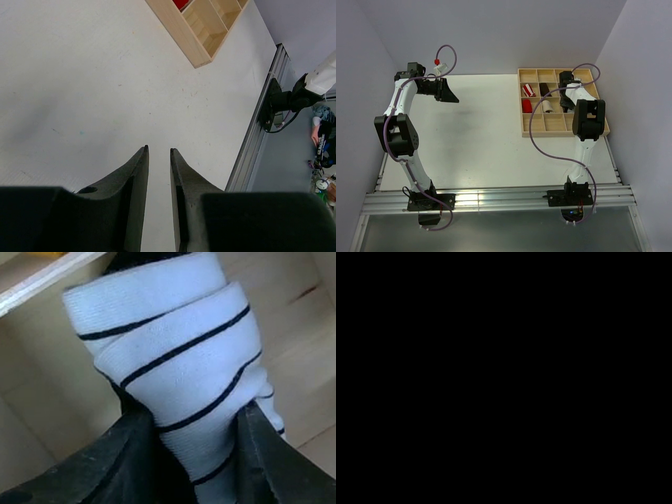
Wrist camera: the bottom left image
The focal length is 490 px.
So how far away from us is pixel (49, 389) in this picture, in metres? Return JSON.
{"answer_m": 0.155}
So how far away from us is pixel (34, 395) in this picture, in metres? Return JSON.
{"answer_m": 0.154}
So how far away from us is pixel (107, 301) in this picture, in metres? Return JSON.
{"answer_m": 0.117}
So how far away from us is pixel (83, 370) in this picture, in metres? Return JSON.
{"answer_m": 0.154}
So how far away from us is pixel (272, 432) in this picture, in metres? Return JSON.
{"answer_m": 0.111}
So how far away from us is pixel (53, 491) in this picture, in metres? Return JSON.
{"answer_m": 0.082}
